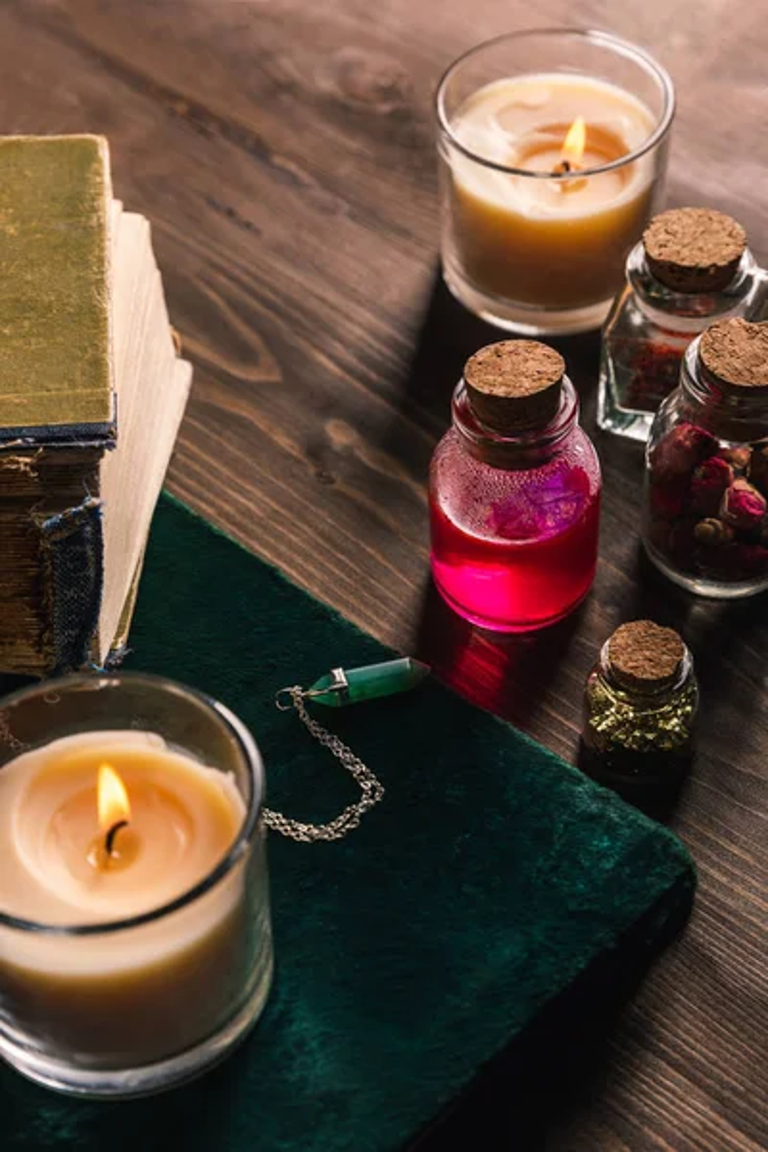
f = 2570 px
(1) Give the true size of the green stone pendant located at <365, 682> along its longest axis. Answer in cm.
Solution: I'd guess 3.6 centimetres.
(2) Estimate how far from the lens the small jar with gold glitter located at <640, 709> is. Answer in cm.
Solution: 69.8 centimetres or so.
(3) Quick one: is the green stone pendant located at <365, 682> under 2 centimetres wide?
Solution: Yes
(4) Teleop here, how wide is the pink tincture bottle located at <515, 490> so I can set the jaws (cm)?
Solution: My estimate is 4.8 centimetres.
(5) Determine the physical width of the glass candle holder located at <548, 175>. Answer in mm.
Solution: Somewhere near 71 millimetres.
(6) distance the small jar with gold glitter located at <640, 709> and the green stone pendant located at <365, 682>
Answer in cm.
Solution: They're about 7.7 centimetres apart.
